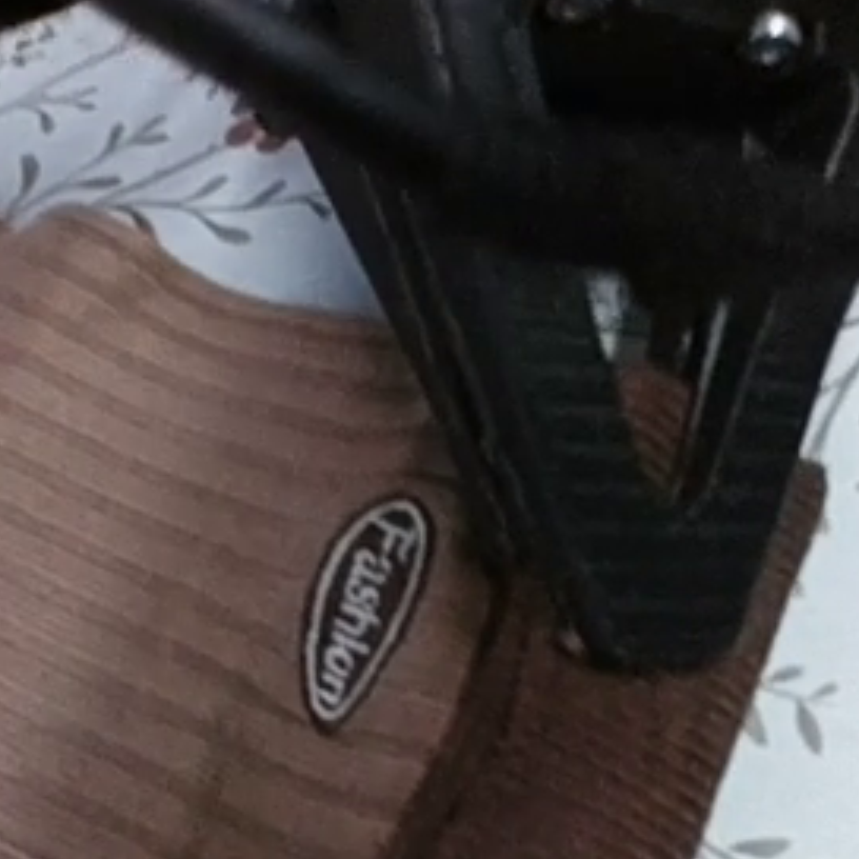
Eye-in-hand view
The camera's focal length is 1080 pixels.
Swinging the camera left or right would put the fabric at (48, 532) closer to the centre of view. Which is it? left
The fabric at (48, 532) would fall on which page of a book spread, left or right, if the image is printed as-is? left
